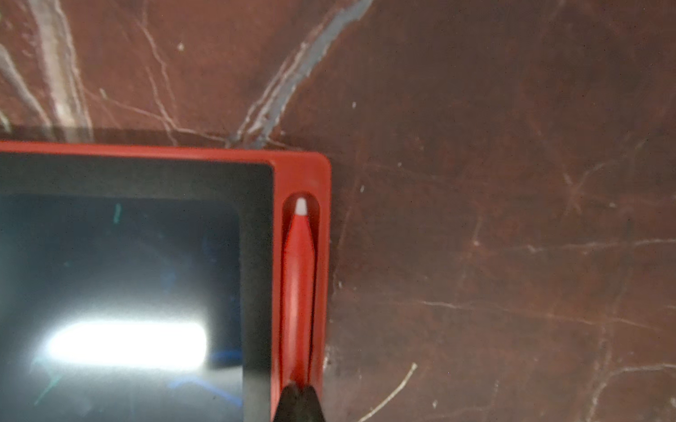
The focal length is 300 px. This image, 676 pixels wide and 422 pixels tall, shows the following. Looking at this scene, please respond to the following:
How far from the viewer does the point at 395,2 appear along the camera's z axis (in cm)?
7.9

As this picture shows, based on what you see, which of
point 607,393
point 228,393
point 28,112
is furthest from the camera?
point 607,393

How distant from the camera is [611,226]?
4.15 inches

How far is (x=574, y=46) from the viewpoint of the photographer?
9.0cm

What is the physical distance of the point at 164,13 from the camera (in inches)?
2.75

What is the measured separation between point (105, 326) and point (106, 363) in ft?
0.04

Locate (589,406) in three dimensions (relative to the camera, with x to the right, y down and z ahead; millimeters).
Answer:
(92, 68, 123)

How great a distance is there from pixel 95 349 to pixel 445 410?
0.12 metres

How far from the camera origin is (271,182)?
79mm

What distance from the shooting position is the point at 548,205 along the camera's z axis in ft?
0.33

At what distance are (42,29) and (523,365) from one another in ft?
0.56

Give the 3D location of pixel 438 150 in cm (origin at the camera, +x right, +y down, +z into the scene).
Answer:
(2.7, -1.5, 9.0)

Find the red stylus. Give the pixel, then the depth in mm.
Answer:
[298, 290], 83 mm

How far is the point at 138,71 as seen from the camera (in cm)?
7.1

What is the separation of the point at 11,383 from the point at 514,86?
0.17 metres

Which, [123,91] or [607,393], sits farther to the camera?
[607,393]

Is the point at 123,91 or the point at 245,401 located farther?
the point at 245,401

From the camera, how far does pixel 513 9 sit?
8.5 cm
